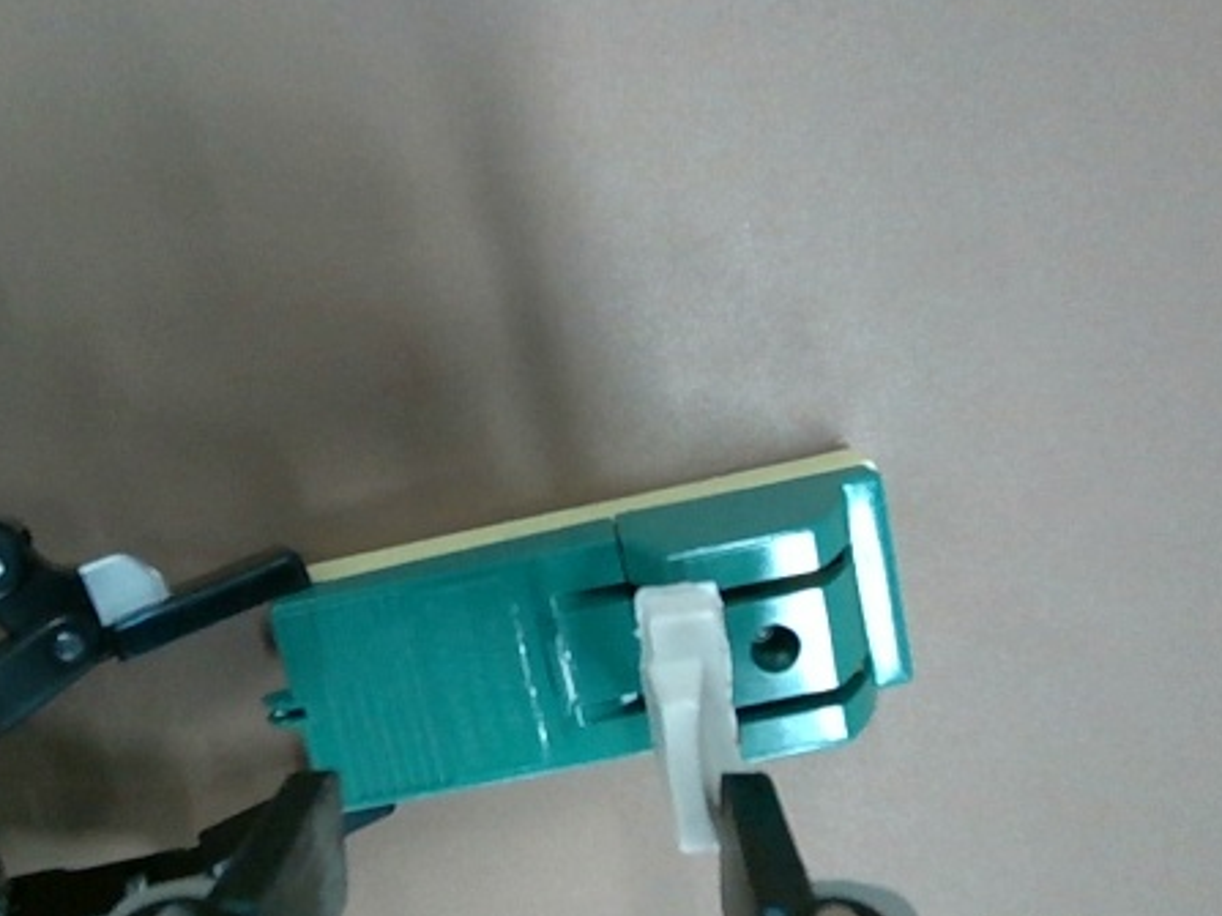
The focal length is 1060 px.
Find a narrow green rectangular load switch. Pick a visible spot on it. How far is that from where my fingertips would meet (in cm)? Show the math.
Where the fingertips would meet: pixel (517, 843), depth ≈ 16.4 cm
Narrow green rectangular load switch: pixel (474, 657), depth ≈ 20.0 cm
Ahead = object depth - fingertip depth = 20.0 - 16.4 = 3.6 cm
Right of the fingertips ≈ -1.0 cm
Down from the fingertips ≈ -2.2 cm
Total distance = sqrt(ahead^2 + right^2 + down^2) = sqrt(3.6^2 + (-1.0)^2 + (-2.2)^2) = 4.3 cm
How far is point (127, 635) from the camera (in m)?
0.19
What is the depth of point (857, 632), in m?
0.19
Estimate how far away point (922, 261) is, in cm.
22.2
